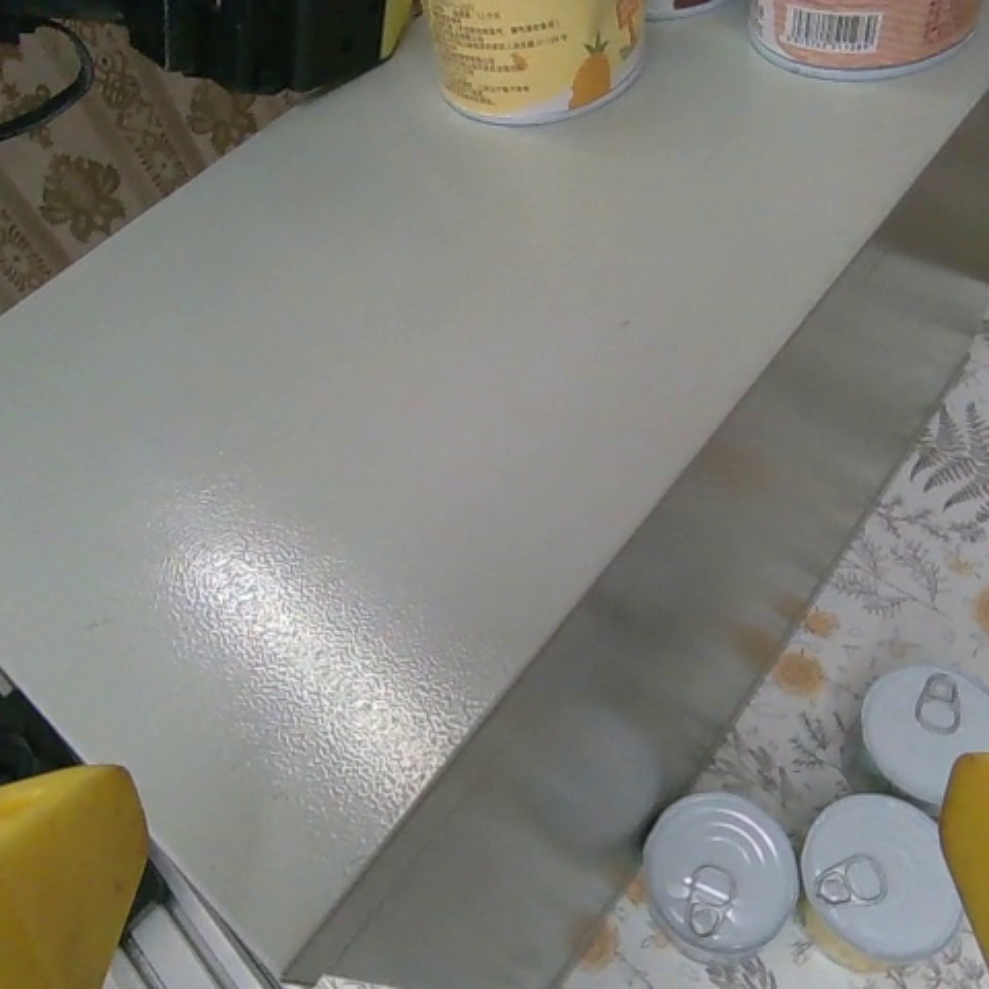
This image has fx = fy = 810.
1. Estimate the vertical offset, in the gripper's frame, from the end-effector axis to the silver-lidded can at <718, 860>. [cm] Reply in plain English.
It's 26.0 cm down.
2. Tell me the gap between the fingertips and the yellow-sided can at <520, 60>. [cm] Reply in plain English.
The yellow-sided can at <520, 60> is 23.0 cm away.
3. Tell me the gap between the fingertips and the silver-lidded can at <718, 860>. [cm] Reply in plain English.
The silver-lidded can at <718, 860> is 34.8 cm away.
